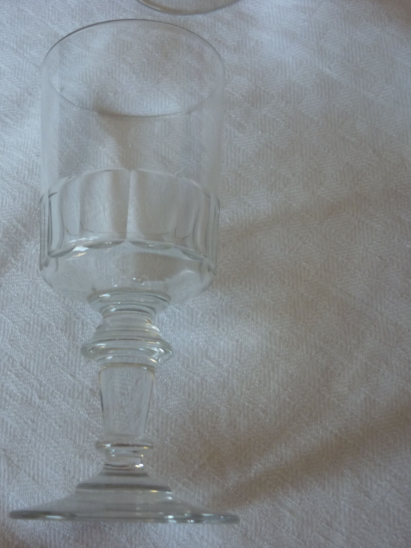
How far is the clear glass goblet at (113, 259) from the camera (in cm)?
21.8
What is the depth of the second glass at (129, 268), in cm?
21.8
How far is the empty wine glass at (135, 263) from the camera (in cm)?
21.8
